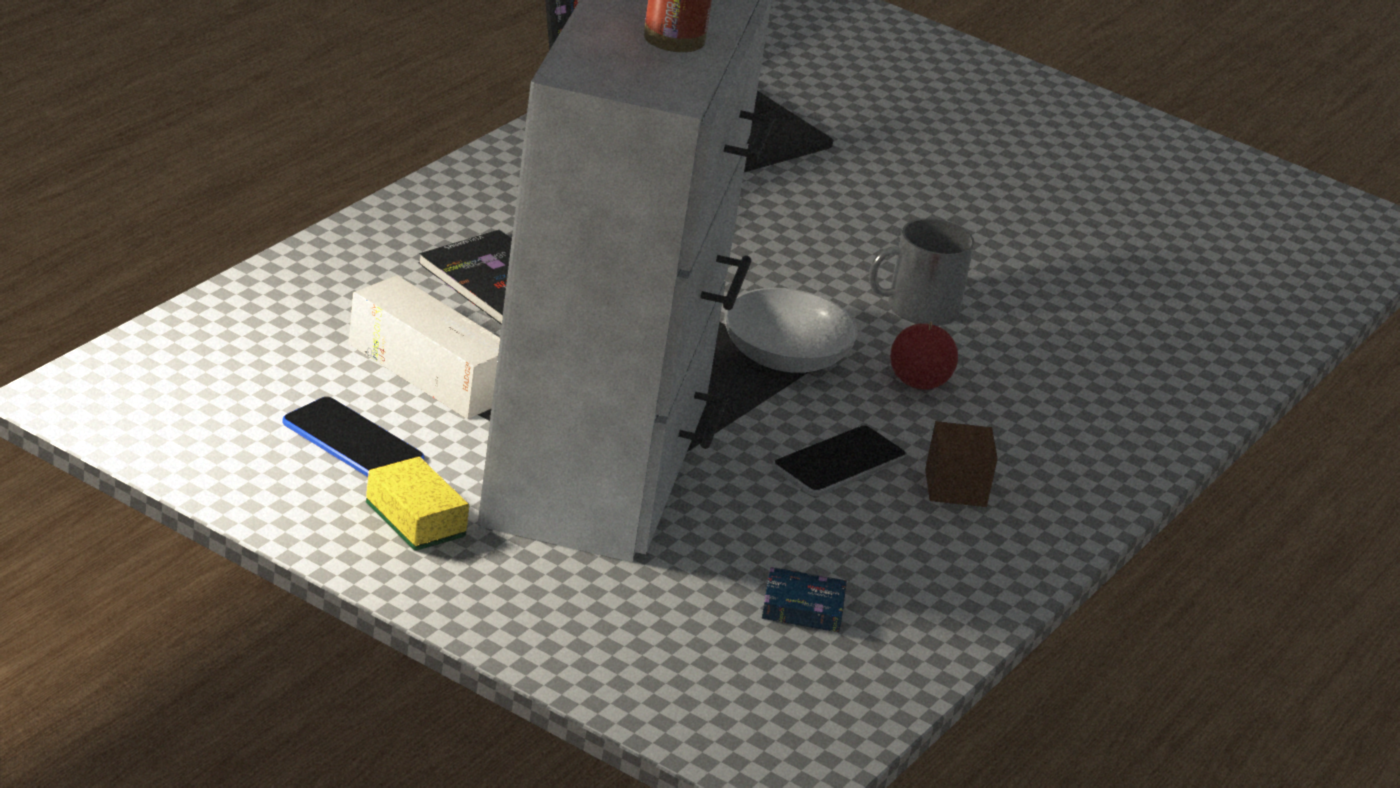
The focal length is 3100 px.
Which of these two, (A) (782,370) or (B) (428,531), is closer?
(B) (428,531)

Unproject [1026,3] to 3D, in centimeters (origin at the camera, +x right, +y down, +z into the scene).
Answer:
(64.4, -77.0, 611.3)

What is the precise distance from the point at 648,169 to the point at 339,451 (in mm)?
534

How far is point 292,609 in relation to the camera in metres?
4.108

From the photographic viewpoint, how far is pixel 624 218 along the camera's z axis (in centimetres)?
298.7

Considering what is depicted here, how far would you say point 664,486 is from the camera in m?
3.219

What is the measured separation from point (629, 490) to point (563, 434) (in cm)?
8.9

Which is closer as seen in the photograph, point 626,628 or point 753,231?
point 626,628

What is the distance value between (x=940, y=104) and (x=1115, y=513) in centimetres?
97.0

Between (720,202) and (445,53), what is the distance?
2495 mm

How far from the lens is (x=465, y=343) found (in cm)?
337.4

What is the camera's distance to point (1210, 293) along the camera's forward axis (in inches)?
151.54

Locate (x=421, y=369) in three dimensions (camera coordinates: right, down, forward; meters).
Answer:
(-0.305, -0.027, 3.397)

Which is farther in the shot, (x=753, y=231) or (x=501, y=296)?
(x=753, y=231)

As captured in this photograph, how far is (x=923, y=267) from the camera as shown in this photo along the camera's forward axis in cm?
364.6

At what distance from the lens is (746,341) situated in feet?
11.510

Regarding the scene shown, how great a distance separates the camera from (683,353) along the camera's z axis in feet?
10.223
